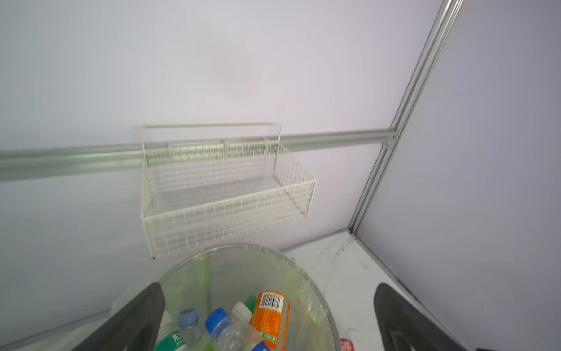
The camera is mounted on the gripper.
the spot at (257, 35) distance from lens: 0.358 m
the spot at (343, 100) distance from lens: 0.528 m
the spot at (285, 342) distance from lens: 0.313 m
the spot at (476, 255) distance from lens: 0.568 m
the spot at (222, 86) distance from lens: 0.371 m
the spot at (427, 165) distance from lens: 0.639 m
the spot at (336, 165) z-depth: 0.655 m
true distance the spot at (476, 255) to the spot at (285, 342): 0.565 m
